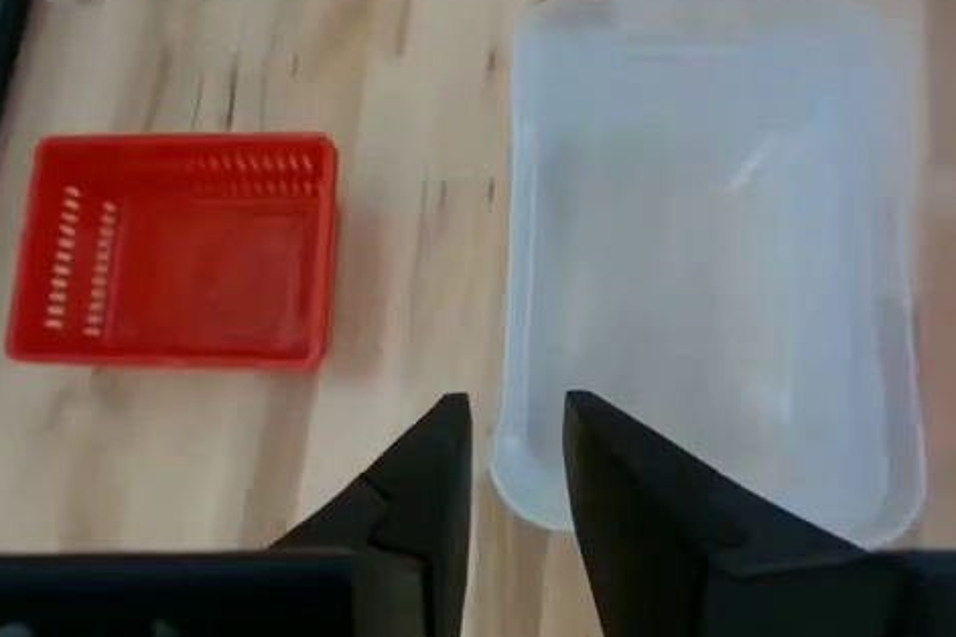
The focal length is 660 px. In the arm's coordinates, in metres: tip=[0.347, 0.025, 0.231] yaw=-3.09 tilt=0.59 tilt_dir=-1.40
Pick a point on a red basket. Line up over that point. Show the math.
Red basket: at (175, 272)
Spot straight below the gripper: (515, 453)
Error right in the image ≈ -0.187 m
Error up in the image ≈ 0.100 m
Image right, in the arm's axes = (cos(yaw), sin(yaw)) = (cos(-3.09), sin(-3.09)) = (-0.999, -0.052)
Image up, in the arm's axes = (-sin(yaw), cos(yaw)) = (0.052, -0.999)
Move = error right * image right + error up * image up = -0.187 * (-0.999, -0.052) + 0.100 * (0.052, -0.999) = (0.192, -0.090) m
New position = tip + move = (0.347, 0.025) + (0.192, -0.090) = (0.539, -0.065) m
Distance to move = sqrt(0.192^2 + (-0.090)^2) = 0.212 m
Already lined up (within 0.02 m)? 0.212 >= 0.02, so no
